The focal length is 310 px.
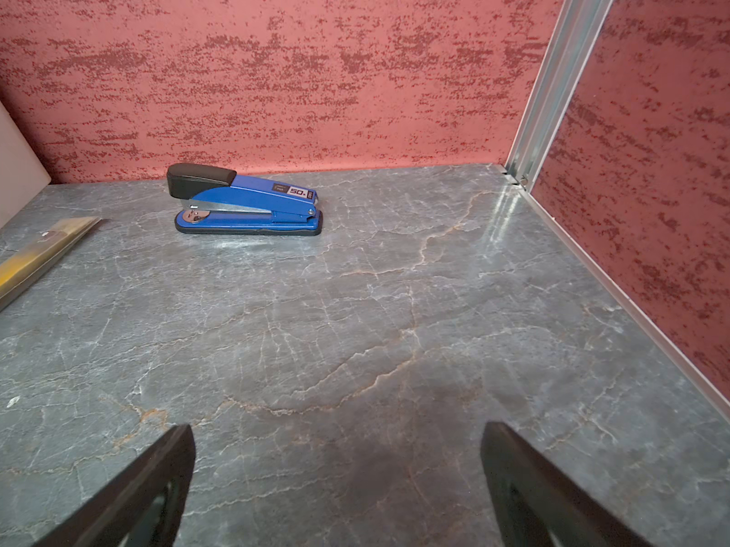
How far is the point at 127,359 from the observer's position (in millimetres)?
204

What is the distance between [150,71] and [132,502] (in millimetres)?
424

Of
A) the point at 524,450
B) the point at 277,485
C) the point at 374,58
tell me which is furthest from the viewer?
the point at 374,58

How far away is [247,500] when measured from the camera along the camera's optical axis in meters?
0.15

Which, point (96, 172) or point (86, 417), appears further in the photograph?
point (96, 172)

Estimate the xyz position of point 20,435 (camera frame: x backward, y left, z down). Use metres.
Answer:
(-0.166, 0.209, 0.092)

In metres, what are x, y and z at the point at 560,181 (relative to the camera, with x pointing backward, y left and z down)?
(-0.430, -0.253, -0.113)

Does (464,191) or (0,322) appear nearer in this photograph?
(0,322)

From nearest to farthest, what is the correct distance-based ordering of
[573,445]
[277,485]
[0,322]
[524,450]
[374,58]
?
[524,450] → [277,485] → [573,445] → [0,322] → [374,58]

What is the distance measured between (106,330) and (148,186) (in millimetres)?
222

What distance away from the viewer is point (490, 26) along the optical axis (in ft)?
1.21

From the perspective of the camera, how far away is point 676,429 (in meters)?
0.20

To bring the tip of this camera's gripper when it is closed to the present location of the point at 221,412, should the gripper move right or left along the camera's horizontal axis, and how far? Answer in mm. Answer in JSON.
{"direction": "left", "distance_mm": 81}

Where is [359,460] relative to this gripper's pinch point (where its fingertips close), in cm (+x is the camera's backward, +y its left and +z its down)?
(-7.4, -0.6, 4.6)

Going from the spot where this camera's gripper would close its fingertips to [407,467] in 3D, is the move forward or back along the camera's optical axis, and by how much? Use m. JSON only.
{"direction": "forward", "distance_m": 0.073}

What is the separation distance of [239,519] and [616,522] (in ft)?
0.51

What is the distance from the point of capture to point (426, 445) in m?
0.18

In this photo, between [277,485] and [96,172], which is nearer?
[277,485]

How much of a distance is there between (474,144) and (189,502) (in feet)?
1.60

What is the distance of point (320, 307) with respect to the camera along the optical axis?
0.24 meters

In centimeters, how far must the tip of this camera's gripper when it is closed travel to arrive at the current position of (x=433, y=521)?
9.5

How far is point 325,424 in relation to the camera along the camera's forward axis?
0.18 meters

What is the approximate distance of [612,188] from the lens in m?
0.36

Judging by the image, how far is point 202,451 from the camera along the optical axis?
0.17 metres

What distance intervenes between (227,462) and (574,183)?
0.46 metres

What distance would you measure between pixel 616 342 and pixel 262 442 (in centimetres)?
24.9

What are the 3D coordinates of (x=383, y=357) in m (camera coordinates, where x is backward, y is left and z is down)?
(-0.215, -0.012, 0.054)
